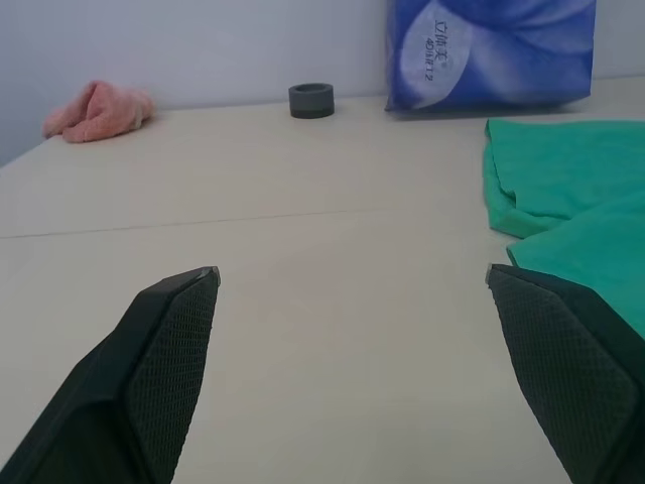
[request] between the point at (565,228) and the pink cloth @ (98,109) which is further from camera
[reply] pink cloth @ (98,109)
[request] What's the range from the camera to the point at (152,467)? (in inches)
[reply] 2.5
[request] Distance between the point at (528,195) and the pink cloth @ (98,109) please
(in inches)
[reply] 21.4
